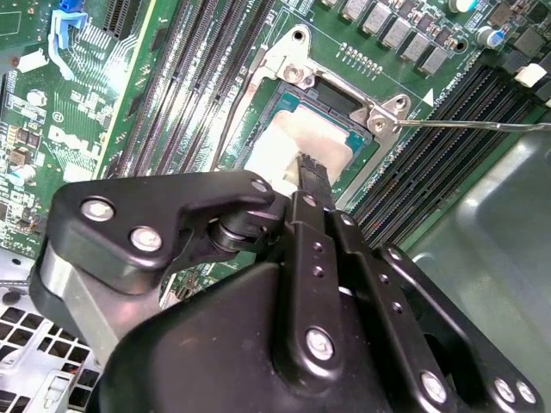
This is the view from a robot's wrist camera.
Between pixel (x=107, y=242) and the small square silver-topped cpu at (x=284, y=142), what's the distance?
About 107 mm
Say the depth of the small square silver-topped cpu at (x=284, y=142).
About 160 mm
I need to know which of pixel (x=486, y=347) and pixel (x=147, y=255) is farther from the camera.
Pixel (x=486, y=347)
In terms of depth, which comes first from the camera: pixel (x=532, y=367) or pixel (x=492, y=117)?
Pixel (x=532, y=367)
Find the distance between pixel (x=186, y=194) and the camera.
About 94 mm
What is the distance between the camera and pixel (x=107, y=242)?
About 67 mm
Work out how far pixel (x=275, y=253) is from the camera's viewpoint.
About 109 mm
